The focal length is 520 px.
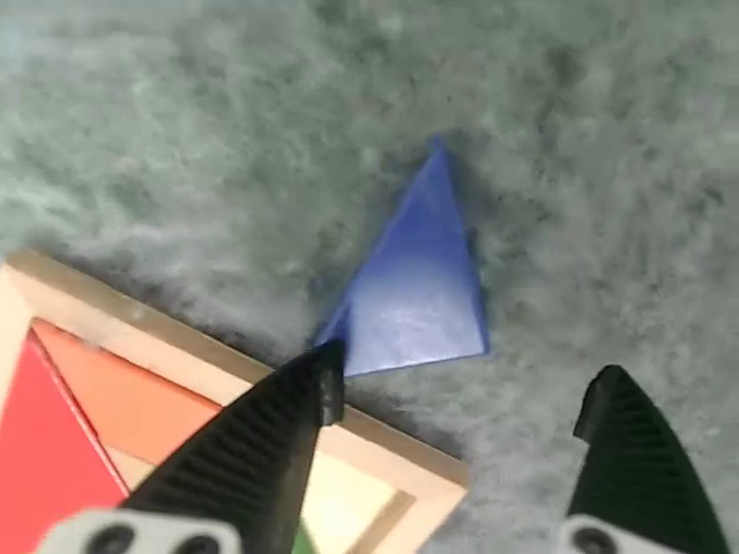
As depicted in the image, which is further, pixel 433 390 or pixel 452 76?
pixel 433 390

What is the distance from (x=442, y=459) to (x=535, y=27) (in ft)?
0.341

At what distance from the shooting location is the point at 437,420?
0.139 meters

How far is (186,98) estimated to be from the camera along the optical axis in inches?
4.24

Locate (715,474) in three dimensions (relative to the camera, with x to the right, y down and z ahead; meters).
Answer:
(0.092, 0.053, 0.137)

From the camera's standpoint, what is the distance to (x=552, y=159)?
107 millimetres

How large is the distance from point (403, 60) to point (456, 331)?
5.9cm

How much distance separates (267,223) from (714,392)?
114mm

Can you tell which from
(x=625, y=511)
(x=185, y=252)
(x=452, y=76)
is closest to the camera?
(x=625, y=511)

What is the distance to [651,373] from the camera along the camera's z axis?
0.414 feet

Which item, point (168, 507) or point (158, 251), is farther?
point (158, 251)

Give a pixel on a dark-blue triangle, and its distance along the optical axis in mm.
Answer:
(418, 290), 117 mm

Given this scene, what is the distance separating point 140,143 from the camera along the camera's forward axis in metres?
0.113

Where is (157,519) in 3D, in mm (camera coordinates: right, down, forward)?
(-29, 34, 73)

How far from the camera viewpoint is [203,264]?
0.124 m

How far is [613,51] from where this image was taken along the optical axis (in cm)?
9.8

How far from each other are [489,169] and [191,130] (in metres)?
0.063

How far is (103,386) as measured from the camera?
0.422 feet
